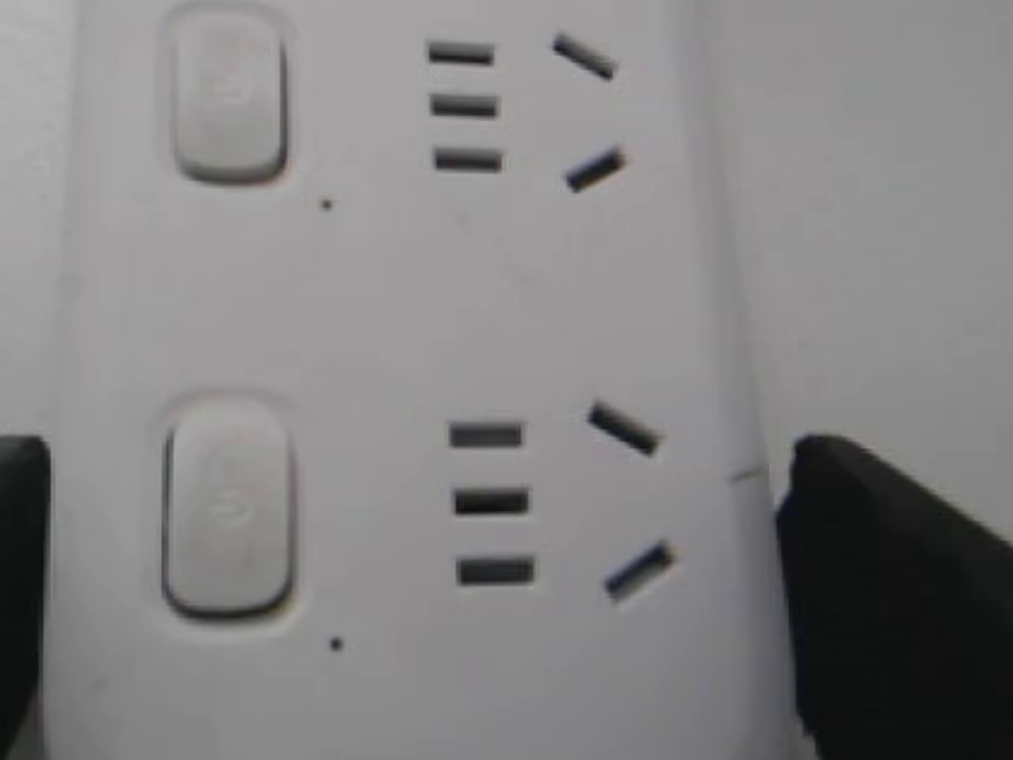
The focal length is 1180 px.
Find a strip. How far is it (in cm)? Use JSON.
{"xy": [418, 215], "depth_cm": 12.0}
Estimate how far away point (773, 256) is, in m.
0.157
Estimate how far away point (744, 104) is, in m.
0.163
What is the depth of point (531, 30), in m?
0.130
